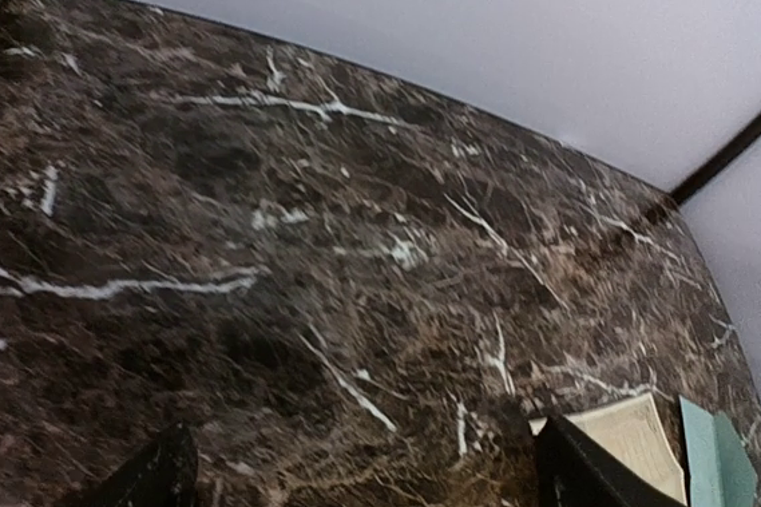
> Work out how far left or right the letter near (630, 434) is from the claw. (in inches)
10.1 inches right
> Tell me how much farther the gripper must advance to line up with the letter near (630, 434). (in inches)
6.6 inches
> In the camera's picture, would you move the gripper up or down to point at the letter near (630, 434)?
Down
